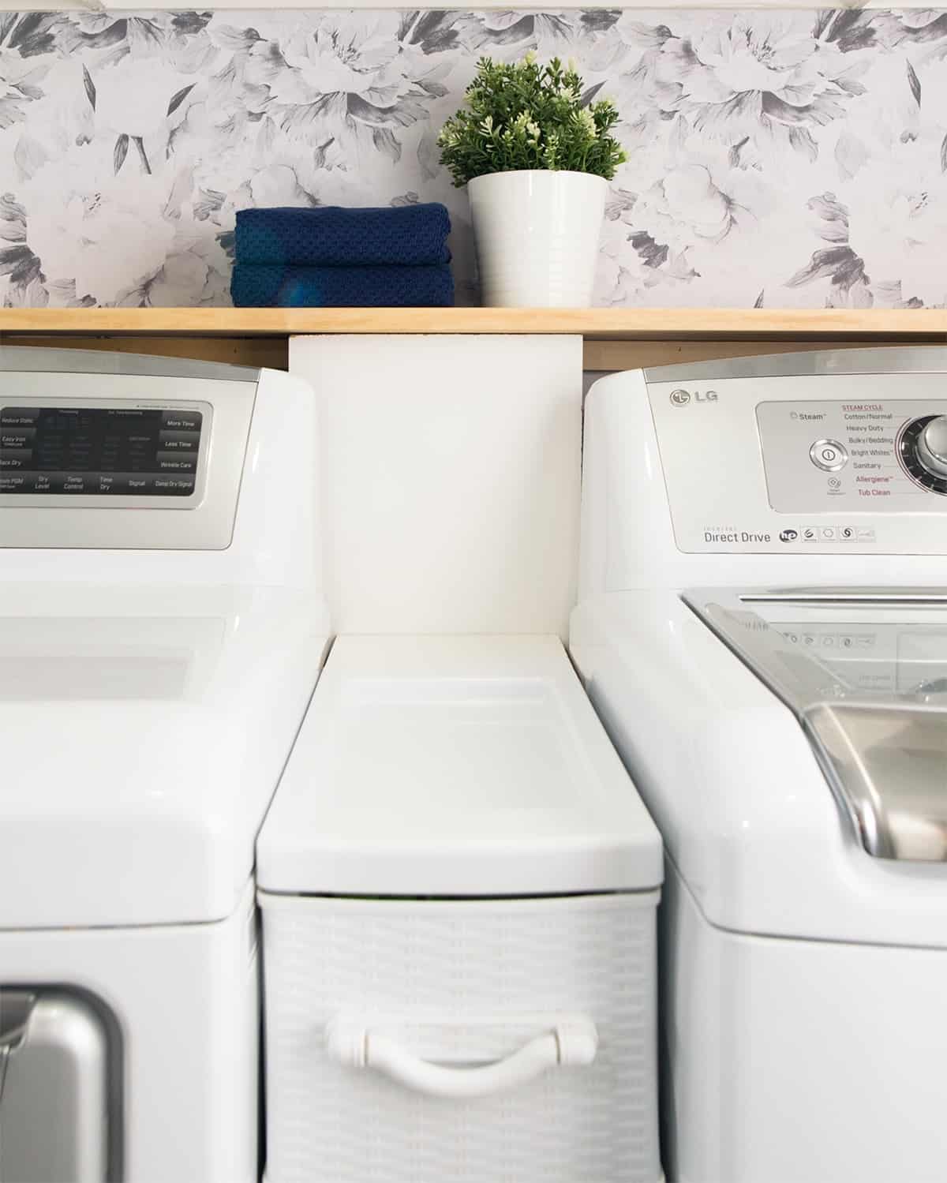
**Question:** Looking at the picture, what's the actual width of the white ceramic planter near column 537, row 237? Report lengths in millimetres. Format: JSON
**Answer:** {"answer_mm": 146}

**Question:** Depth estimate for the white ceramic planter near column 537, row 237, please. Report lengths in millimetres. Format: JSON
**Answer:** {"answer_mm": 1517}

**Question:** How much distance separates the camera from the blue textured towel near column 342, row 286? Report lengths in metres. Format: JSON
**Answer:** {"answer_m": 1.533}

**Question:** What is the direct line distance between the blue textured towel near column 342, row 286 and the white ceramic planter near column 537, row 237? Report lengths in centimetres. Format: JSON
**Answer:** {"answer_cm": 21.3}

